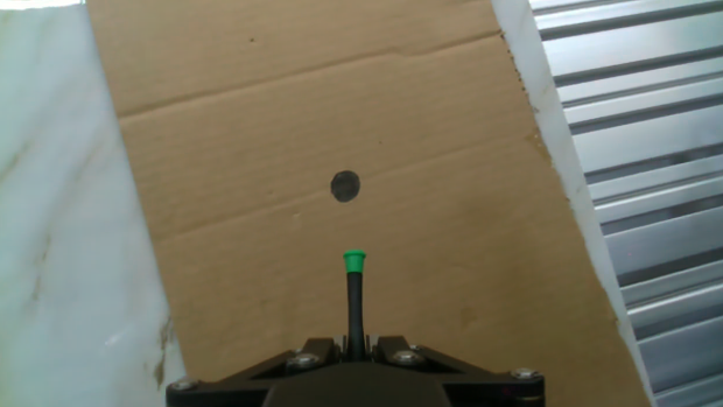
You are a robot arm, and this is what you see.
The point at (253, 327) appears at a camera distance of 34.5 cm.
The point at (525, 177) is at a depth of 38.9 cm.
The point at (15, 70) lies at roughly 35.9 cm from the camera.
